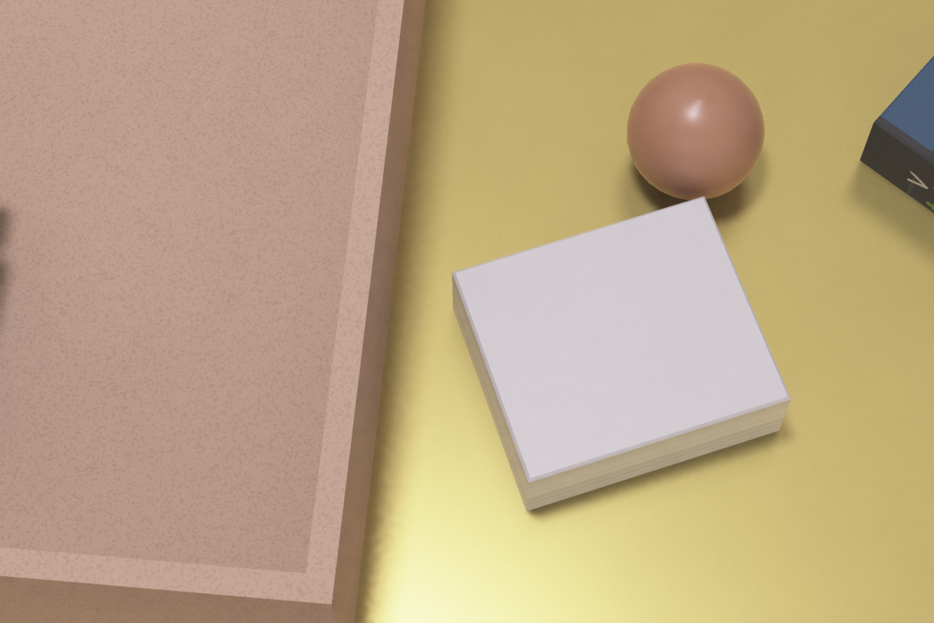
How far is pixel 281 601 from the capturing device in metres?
0.516

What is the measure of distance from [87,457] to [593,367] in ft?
0.506

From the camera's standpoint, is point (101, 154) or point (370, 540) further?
point (101, 154)

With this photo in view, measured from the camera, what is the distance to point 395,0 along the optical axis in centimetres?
58.7

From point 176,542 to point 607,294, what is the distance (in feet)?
0.483

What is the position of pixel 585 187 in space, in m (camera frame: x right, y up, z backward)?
(0.038, 0.040, -0.647)

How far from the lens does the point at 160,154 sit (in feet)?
2.128

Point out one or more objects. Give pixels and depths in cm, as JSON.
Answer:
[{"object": "box", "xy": [618, 352], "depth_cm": 59.3}]

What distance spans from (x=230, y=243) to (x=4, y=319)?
7.4 centimetres

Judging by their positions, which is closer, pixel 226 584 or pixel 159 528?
pixel 226 584

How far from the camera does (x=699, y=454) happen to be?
0.607m

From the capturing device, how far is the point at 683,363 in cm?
59.2

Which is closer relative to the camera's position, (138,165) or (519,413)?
(519,413)

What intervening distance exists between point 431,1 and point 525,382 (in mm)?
154

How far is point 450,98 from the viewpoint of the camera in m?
0.660

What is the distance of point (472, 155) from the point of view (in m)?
0.651

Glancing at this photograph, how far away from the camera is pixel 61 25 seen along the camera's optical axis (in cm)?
66.8

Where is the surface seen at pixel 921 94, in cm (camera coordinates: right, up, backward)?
(14.2, 6.8, -63.0)
